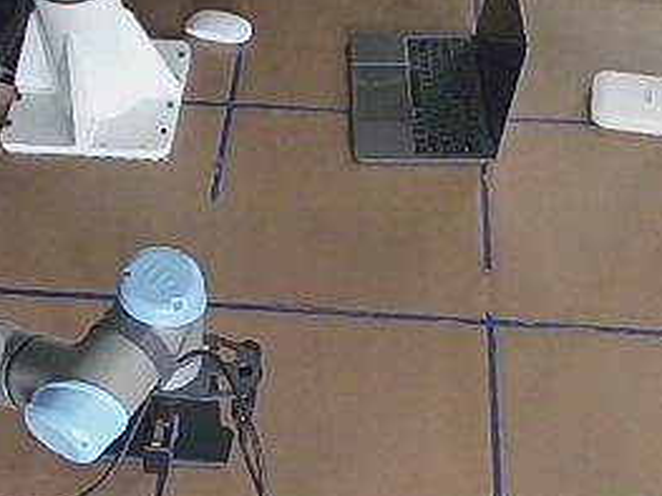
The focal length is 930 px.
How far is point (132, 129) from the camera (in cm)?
143.7
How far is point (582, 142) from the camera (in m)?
1.443
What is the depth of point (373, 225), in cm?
133.6
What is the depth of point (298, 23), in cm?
160.1
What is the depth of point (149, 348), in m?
0.805
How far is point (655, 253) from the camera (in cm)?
130.8
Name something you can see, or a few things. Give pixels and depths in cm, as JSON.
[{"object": "black mouse pad", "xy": [174, 431], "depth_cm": 99.3}, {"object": "grey open laptop", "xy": [431, 99], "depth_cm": 147.4}, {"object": "white desk lamp", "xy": [633, 101], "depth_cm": 145.4}, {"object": "white computer mouse", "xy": [220, 26], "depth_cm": 156.1}]
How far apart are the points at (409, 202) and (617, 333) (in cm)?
35.1
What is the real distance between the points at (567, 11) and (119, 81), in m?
0.790
